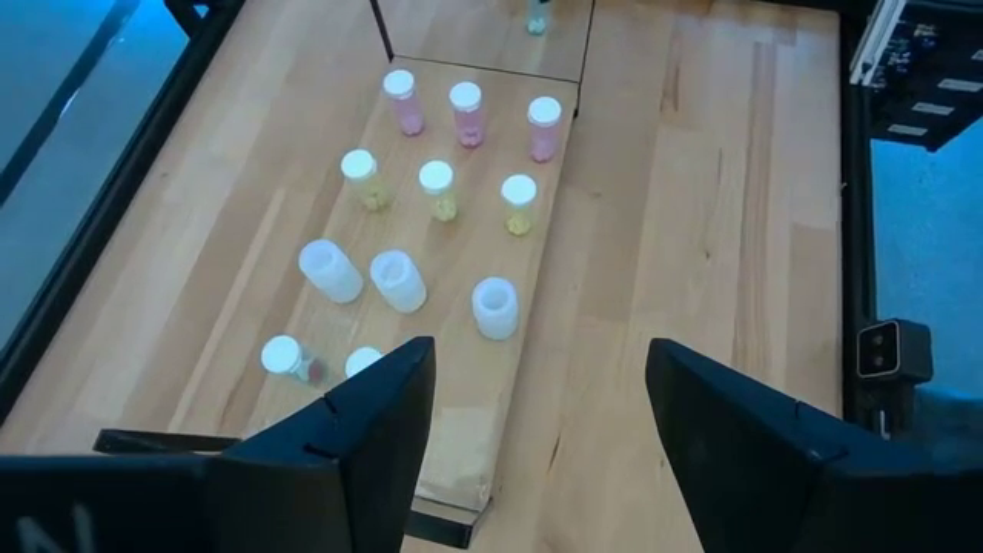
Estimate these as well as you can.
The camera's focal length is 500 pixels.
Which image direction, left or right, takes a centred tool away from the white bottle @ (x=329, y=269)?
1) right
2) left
1
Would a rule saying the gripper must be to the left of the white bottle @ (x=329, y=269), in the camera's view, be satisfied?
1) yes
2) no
2
